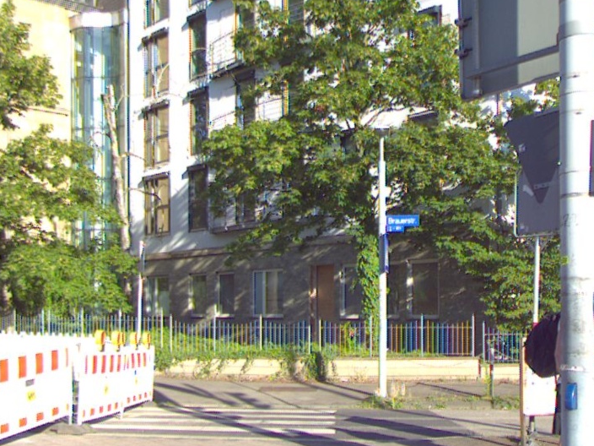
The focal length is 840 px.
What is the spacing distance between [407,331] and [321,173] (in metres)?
7.68

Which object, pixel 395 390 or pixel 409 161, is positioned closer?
pixel 395 390

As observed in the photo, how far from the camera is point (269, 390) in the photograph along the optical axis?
56.1 ft

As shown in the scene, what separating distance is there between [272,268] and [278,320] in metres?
1.76

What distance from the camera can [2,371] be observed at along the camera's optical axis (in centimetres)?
942

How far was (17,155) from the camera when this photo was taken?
2587cm

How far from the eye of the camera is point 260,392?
55.2 ft

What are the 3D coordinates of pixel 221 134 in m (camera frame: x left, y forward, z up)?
(1.57, 17.71, 1.74)

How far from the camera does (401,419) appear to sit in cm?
1276

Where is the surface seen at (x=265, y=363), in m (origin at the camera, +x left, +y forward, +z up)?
(0.73, 19.08, -3.10)

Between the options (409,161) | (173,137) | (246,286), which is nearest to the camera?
(409,161)

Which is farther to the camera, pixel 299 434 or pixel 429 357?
pixel 429 357

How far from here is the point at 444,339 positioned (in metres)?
22.6

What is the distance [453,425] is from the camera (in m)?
12.1

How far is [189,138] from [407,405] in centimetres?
1937

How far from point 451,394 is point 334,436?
19.2ft

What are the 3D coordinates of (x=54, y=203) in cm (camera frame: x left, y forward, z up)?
(657, 2300, 48)

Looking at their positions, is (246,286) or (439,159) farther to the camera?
(246,286)

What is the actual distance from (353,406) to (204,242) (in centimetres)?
1727

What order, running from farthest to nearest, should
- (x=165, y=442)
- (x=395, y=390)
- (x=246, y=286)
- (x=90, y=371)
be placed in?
(x=246, y=286) > (x=395, y=390) > (x=90, y=371) > (x=165, y=442)

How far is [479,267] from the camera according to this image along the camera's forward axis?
20408mm

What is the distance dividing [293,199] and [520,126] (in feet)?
37.3

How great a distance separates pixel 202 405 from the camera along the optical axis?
15.5 meters
